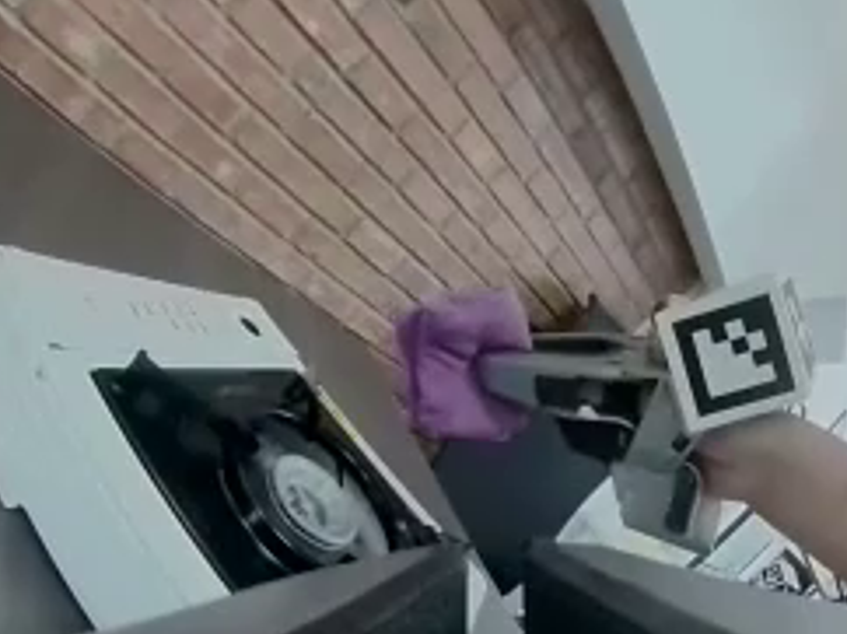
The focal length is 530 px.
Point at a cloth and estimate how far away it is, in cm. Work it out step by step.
Position in the image: (467, 362)
Opposite edges: (462, 292), (462, 439)
Span in the image = 439 - 292 = 147 px
Real span ≈ 9.7 cm
Distance = focal length × real span / span in the image = 530 × 9.7 / 147 = 35.0 cm
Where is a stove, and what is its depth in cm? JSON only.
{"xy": [61, 390], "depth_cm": 20.1}
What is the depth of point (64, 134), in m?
0.535
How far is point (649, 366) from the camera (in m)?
0.280
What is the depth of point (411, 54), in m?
0.742
